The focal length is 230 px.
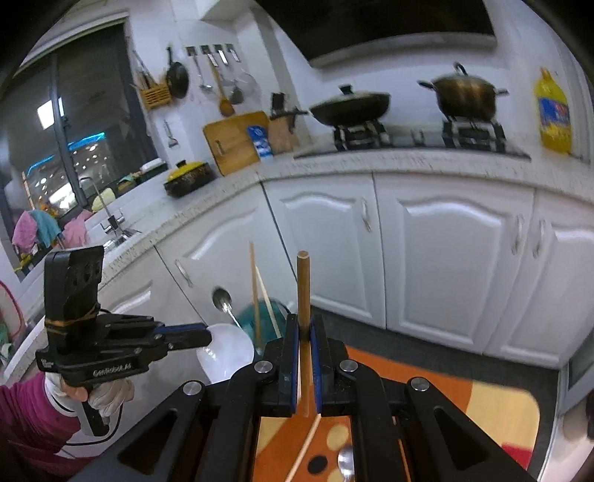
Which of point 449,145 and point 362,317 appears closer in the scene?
point 449,145

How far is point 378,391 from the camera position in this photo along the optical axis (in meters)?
0.07

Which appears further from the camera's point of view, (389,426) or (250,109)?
(250,109)

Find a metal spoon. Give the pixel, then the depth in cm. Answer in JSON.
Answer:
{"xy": [222, 300], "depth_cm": 33.4}

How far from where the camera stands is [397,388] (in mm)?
69

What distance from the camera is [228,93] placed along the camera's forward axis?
35.10 inches

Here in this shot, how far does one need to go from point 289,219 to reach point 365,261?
0.34 metres

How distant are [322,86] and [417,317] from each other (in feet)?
3.91

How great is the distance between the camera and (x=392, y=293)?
2.539 ft

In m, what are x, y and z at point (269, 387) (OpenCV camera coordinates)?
(-0.011, 0.045, 0.074)

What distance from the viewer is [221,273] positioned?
786 mm

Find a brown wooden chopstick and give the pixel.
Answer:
(303, 292)

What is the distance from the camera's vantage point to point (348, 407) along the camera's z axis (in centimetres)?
6.7

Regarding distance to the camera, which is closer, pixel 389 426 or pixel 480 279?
pixel 389 426

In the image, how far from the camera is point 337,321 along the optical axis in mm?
1089

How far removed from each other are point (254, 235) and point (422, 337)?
0.79m

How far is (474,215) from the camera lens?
0.43 m

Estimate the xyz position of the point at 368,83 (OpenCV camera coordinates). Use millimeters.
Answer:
(328, -860, 800)

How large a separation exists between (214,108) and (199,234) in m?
0.70
